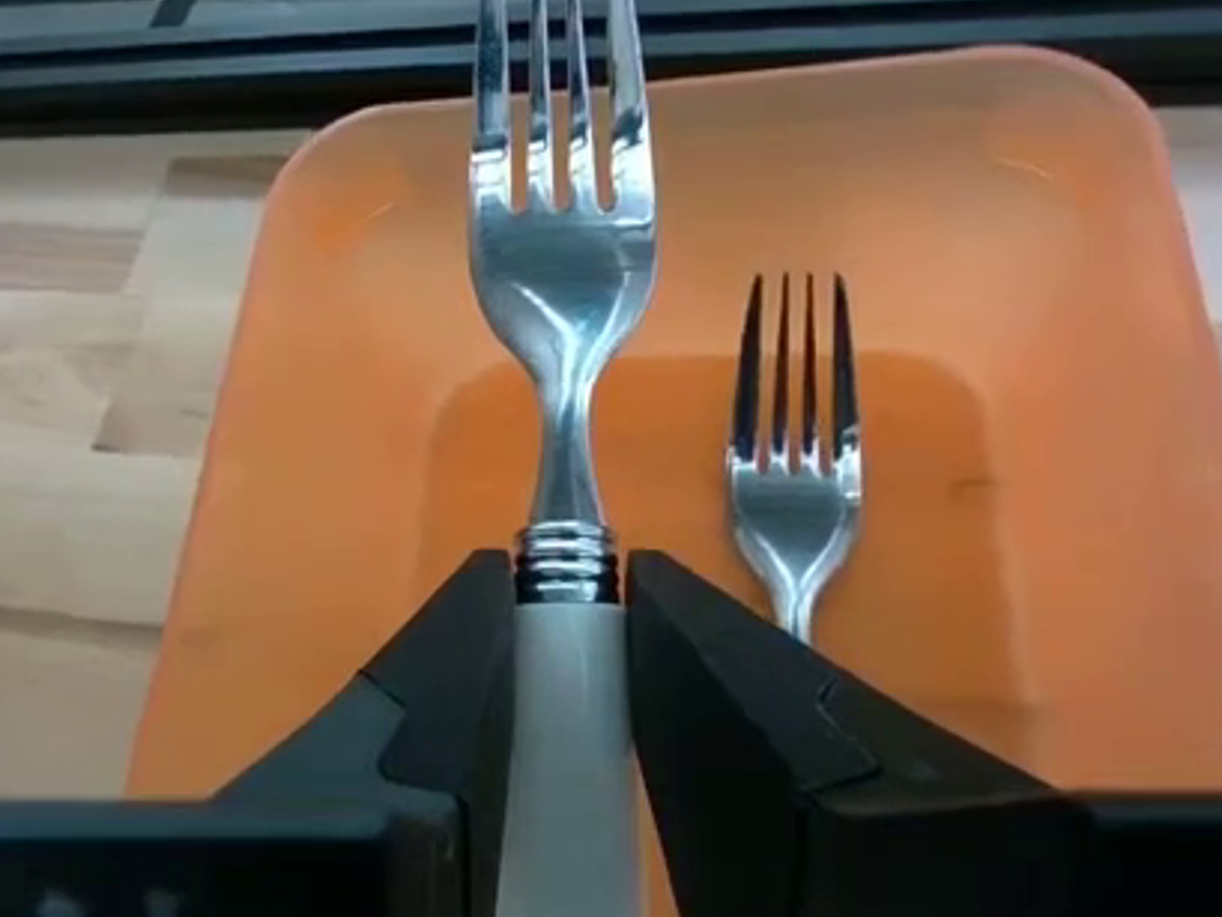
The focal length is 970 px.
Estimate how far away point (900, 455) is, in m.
0.18
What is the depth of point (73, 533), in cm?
21.7
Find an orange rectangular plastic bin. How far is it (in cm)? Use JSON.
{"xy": [1050, 604], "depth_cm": 16.4}
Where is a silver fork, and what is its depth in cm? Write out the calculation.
Position in the image: (790, 485)
Opposite edges: (727, 458), (858, 458)
Apparent size = 858 - 727 = 131 px
Real size ~ 2.3 cm
Depth = focal length * real size / apparent size = 970 * 2.3 / 131 = 17.0 cm
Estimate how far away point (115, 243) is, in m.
0.26
